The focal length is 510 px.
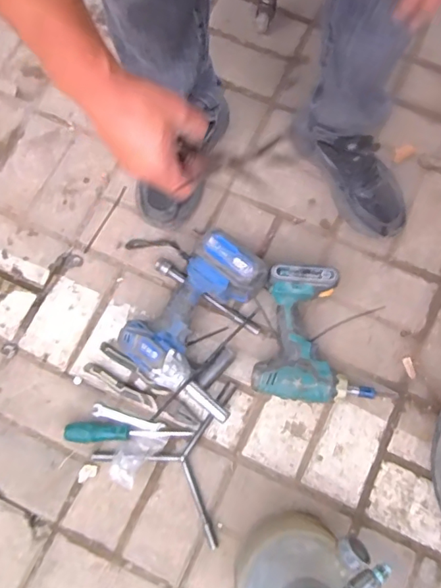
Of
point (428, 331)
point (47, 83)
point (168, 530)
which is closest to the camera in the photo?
point (168, 530)

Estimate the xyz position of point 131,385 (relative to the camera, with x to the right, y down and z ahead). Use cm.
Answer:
(-13.9, 14.3, 80.0)

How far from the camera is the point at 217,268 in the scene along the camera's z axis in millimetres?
773

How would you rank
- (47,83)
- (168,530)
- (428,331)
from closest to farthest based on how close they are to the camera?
(168,530) < (428,331) < (47,83)

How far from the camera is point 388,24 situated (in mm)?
606

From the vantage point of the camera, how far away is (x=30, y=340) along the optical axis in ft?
2.723

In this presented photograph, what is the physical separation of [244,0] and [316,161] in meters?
0.371

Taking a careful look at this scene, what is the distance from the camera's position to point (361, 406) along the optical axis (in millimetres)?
779

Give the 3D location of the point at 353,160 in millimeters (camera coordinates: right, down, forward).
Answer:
(208, -210, 795)

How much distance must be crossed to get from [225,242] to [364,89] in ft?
0.940

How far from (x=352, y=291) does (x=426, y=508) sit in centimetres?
34.6

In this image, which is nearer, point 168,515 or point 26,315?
point 168,515

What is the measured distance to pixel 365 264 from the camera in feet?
2.753

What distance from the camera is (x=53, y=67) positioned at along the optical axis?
38.5 centimetres

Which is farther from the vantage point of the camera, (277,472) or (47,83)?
(47,83)

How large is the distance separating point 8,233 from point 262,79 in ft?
1.747

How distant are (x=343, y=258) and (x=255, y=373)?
0.247m

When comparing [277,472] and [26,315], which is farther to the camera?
[26,315]

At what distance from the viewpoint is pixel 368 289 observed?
32.85 inches

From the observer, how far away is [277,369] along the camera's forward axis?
75.9 centimetres

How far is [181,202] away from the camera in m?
0.837

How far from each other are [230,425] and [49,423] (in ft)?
0.918

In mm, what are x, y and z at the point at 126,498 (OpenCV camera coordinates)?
(-138, 302, 756)
